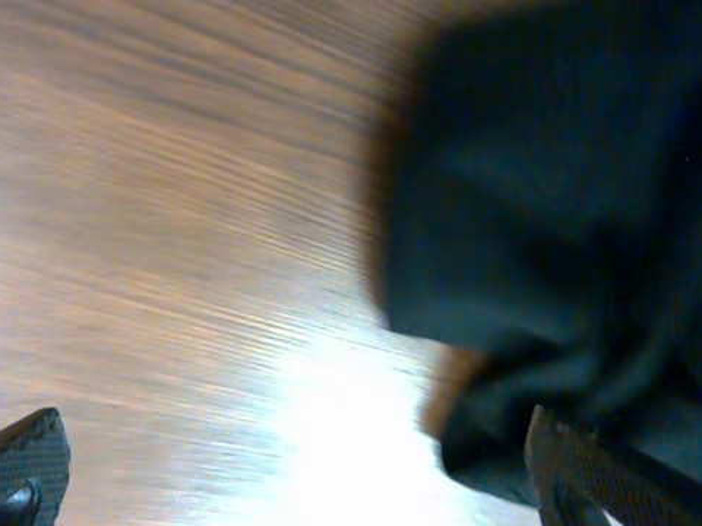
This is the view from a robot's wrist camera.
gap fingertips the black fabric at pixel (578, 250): 0.134 m
